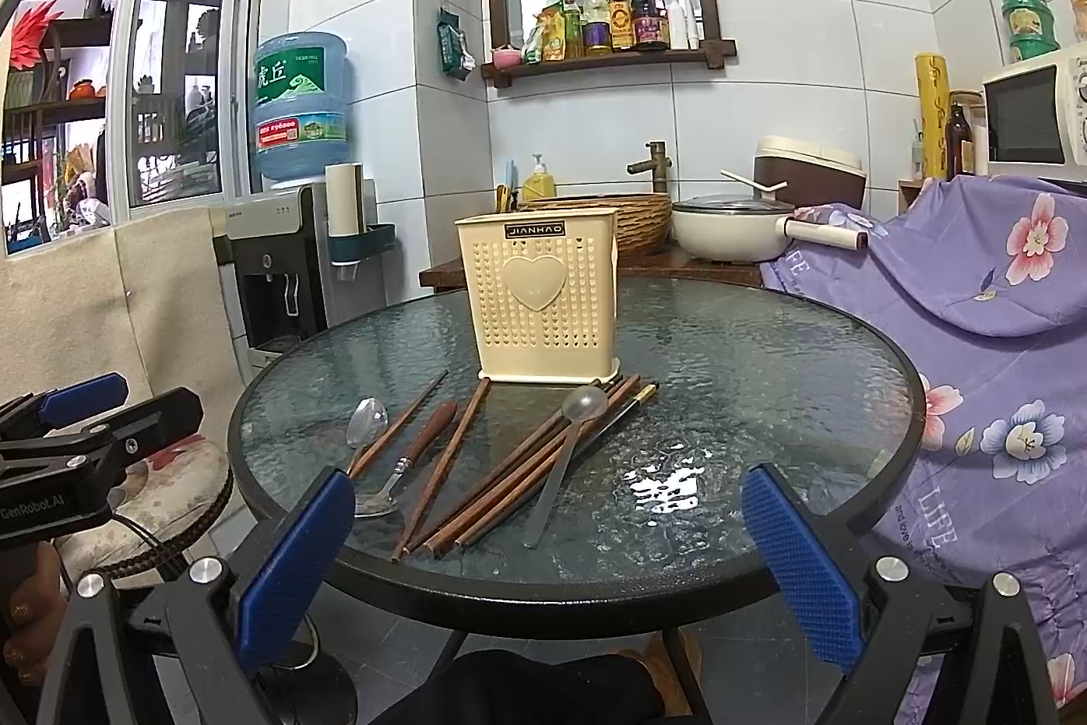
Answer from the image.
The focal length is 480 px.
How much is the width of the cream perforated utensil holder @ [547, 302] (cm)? 13.2
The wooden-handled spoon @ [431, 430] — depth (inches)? 14.0
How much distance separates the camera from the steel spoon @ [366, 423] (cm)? 35.5
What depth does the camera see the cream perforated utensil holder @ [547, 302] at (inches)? 16.8
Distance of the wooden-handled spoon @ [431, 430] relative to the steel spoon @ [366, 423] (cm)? 5.4
